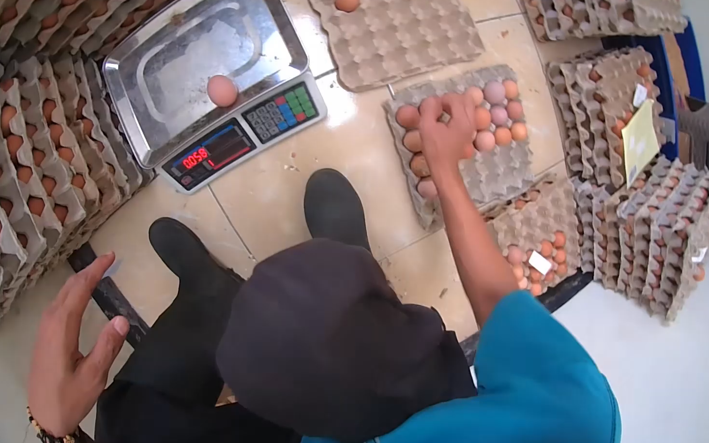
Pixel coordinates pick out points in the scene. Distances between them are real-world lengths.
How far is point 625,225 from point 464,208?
1.516 feet

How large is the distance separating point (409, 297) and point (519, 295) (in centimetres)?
38.9

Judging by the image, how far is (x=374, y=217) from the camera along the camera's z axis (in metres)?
0.616

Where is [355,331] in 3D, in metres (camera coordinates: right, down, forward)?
(0.000, 0.067, 0.173)

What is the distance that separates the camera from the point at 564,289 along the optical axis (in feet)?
2.391

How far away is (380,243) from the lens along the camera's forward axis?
0.645m

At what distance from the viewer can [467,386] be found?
29.0cm

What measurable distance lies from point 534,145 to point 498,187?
0.165 meters

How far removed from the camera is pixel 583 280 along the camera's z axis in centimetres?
70.2

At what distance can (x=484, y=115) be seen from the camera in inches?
20.07

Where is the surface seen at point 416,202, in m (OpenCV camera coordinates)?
(0.126, -0.038, 0.599)

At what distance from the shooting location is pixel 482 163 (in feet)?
1.996

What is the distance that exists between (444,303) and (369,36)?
648mm

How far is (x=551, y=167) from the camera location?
0.639m

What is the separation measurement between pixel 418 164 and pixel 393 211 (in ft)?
0.397

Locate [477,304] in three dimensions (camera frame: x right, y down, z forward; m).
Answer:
(0.179, 0.123, 0.397)

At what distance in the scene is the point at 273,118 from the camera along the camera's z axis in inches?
18.60
